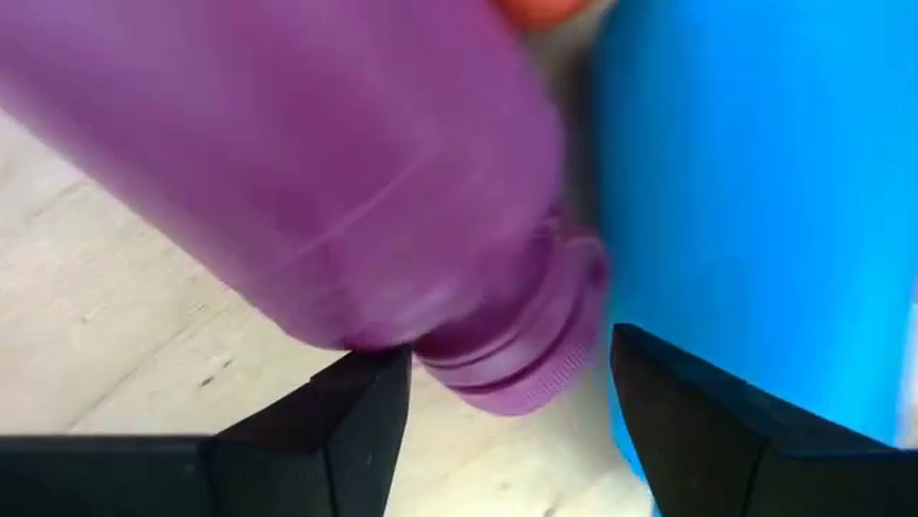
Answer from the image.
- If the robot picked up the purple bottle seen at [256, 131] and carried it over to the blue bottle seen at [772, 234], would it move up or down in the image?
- down
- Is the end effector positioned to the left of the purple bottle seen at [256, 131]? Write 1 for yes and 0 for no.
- 0
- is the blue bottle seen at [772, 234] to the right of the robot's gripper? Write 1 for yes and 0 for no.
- 1
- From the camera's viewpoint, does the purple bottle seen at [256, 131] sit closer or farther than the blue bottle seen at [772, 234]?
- closer
